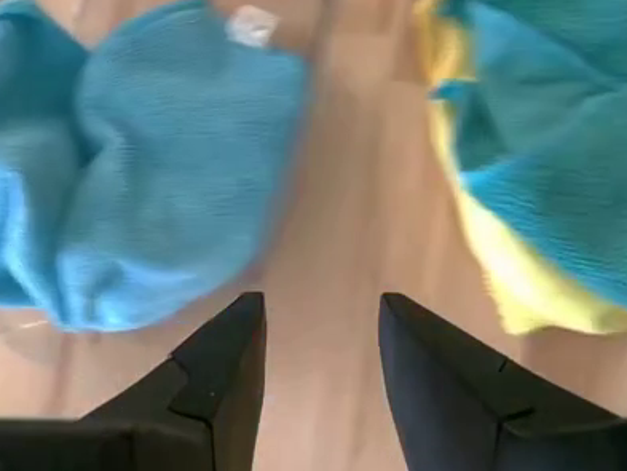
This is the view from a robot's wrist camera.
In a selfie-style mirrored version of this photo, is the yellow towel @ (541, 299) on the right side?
No.

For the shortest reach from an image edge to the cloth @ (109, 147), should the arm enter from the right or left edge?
Left.

